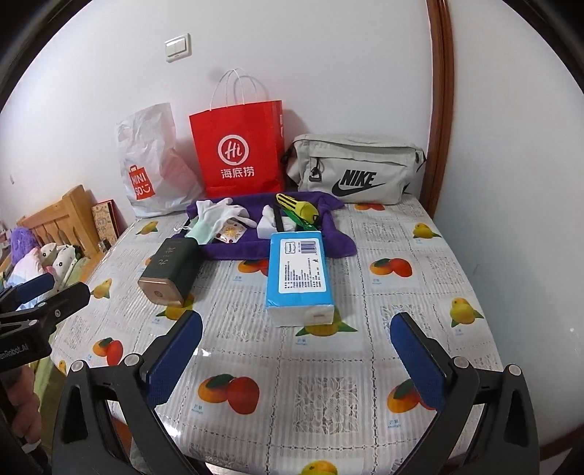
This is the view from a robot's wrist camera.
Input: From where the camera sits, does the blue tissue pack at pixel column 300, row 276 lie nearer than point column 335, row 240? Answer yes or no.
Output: yes
